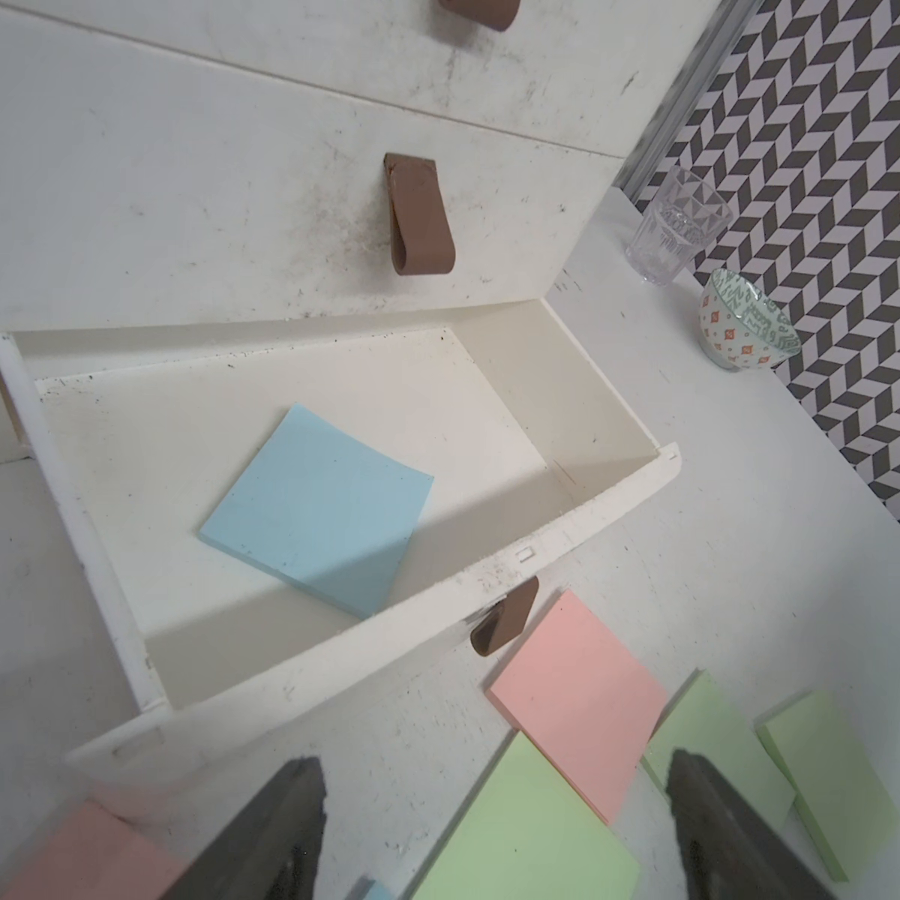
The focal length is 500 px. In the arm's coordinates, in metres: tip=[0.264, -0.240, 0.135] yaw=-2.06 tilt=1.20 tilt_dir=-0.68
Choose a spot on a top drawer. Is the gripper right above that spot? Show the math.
Top drawer: pixel (569, 79)
Going straight down, the gripper lands at: (333, 842)
Error right in the picture: about 0.010 m
Error up in the picture: about 0.202 m
Picture right, in the arm's axes = (cos(yaw), sin(yaw)) = (cos(-2.06), sin(-2.06)) = (-0.470, -0.883)
Picture up, in the arm's axes = (-sin(yaw), cos(yaw)) = (0.883, -0.470)
Move = error right * picture right + error up * picture up = 0.010 * (-0.470, -0.883) + 0.202 * (0.883, -0.470) = (0.174, -0.104) m
New position = tip + move = (0.264, -0.240) + (0.174, -0.104) = (0.438, -0.344) m
Length of the move = sqrt(0.174^2 + (-0.104)^2) = 0.203 m
Lined up (within 0.02 m)? 0.203 >= 0.02, so no
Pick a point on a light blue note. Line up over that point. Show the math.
Light blue note: pixel (319, 511)
Going straight down, the gripper lands at: (333, 842)
Error right in the picture: about -0.029 m
Error up in the picture: about 0.119 m
Picture right, in the arm's axes = (cos(yaw), sin(yaw)) = (cos(-2.06), sin(-2.06)) = (-0.470, -0.883)
Picture up, in the arm's axes = (-sin(yaw), cos(yaw)) = (0.883, -0.470)
Move = error right * picture right + error up * picture up = -0.029 * (-0.470, -0.883) + 0.119 * (0.883, -0.470) = (0.119, -0.030) m
New position = tip + move = (0.264, -0.240) + (0.119, -0.030) = (0.383, -0.270) m
Length of the move = sqrt(0.119^2 + (-0.030)^2) = 0.123 m
Lined up before moving (within 0.02 m)? 0.123 >= 0.02, so no
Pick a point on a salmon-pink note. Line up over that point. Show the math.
Salmon-pink note: pixel (574, 691)
Going straight down, the gripper lands at: (333, 842)
Error right in the picture: about 0.110 m
Error up in the picture: about 0.064 m
Picture right, in the arm's axes = (cos(yaw), sin(yaw)) = (cos(-2.06), sin(-2.06)) = (-0.470, -0.883)
Picture up, in the arm's axes = (-sin(yaw), cos(yaw)) = (0.883, -0.470)
Move = error right * picture right + error up * picture up = 0.110 * (-0.470, -0.883) + 0.064 * (0.883, -0.470) = (0.005, -0.127) m
New position = tip + move = (0.264, -0.240) + (0.005, -0.127) = (0.269, -0.367) m
Length of the move = sqrt(0.005^2 + (-0.127)^2) = 0.127 m
Lined up before moving (within 0.02 m)? 0.127 >= 0.02, so no
